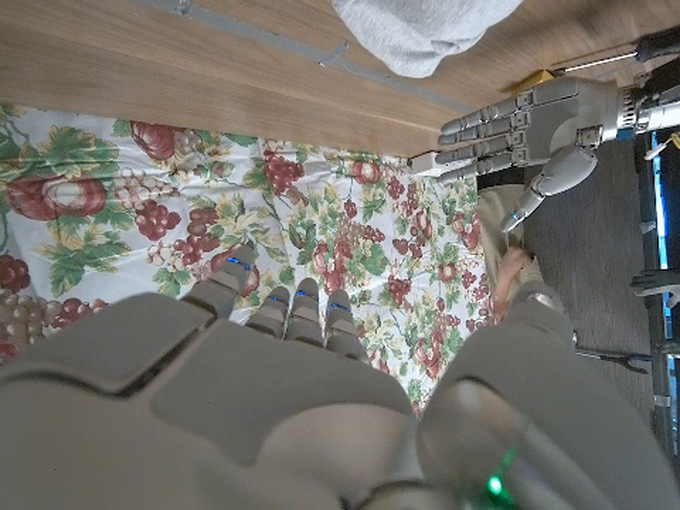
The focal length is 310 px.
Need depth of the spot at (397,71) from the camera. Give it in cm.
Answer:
26.1cm
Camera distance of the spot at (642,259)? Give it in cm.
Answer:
159.5cm
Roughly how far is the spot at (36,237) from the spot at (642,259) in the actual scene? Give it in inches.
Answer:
91.3in
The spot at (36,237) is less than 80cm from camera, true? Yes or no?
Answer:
yes
